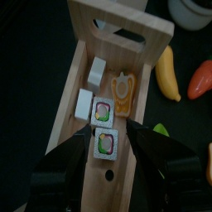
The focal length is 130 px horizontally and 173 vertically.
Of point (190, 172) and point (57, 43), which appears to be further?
point (57, 43)

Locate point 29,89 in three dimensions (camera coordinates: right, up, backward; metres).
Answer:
(-0.146, 0.024, -0.244)

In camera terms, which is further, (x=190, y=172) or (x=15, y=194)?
(x=15, y=194)

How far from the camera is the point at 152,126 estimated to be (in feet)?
0.77

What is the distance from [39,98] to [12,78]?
63 mm

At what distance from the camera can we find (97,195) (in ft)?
0.70

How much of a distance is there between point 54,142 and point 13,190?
0.12 m

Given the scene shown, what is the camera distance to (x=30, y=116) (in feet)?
0.77

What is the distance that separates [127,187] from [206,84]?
195mm

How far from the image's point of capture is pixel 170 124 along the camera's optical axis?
0.777 feet

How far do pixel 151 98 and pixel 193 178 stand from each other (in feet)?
0.60

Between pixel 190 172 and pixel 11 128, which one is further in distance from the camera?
pixel 11 128

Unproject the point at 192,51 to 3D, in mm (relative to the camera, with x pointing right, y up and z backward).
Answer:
(177, 87, -265)

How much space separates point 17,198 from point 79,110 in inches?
5.99

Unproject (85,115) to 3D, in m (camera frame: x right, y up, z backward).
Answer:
(-0.032, -0.010, -0.203)

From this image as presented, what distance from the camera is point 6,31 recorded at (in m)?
0.27

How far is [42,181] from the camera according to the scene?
0.225 ft

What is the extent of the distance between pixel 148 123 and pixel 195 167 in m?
0.17

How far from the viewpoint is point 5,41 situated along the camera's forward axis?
26.1cm

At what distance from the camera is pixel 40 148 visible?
226 millimetres

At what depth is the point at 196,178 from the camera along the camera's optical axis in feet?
0.23
